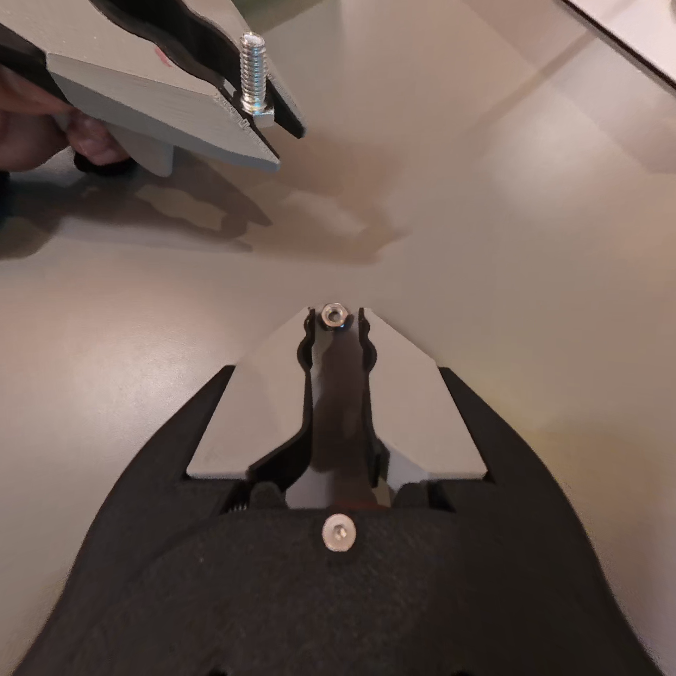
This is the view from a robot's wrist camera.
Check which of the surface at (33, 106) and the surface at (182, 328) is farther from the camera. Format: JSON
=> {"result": "surface at (182, 328)"}
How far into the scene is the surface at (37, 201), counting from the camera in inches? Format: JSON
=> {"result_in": 7.1}
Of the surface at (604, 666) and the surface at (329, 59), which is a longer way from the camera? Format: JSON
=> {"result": "surface at (329, 59)"}
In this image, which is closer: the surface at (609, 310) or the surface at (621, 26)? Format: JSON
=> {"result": "surface at (609, 310)"}
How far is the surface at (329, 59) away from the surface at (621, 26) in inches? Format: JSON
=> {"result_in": 8.3}
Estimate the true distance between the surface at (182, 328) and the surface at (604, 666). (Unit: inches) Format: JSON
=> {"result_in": 6.9}
